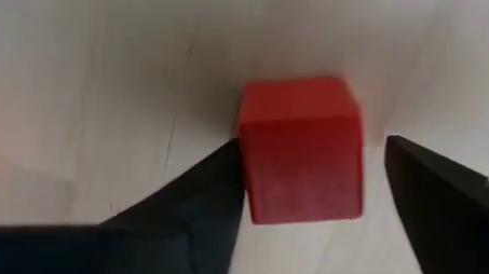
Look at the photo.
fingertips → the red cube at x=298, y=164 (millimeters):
26
